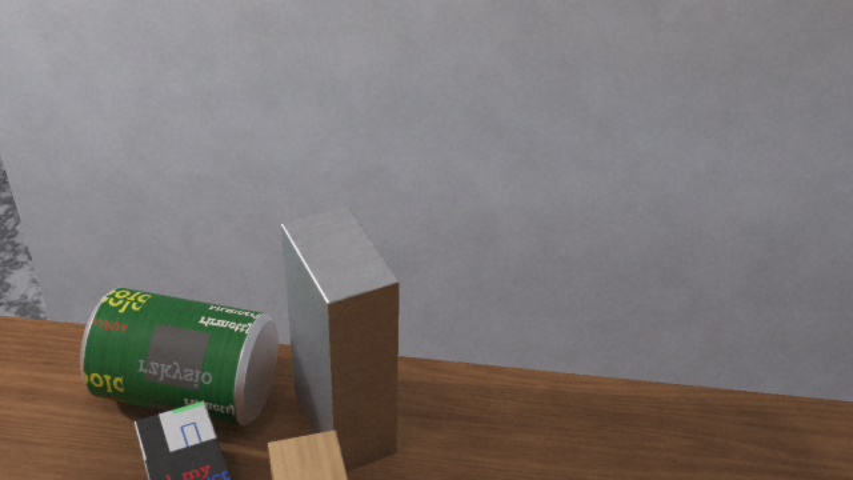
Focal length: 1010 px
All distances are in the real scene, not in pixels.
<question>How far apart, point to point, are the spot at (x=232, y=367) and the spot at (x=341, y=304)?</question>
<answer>~11 centimetres</answer>
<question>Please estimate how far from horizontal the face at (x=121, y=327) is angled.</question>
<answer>~23 deg</answer>
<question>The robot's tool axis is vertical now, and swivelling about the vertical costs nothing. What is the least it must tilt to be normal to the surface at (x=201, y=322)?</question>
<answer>~1 deg</answer>
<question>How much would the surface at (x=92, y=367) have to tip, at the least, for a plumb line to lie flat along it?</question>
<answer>~21 deg</answer>
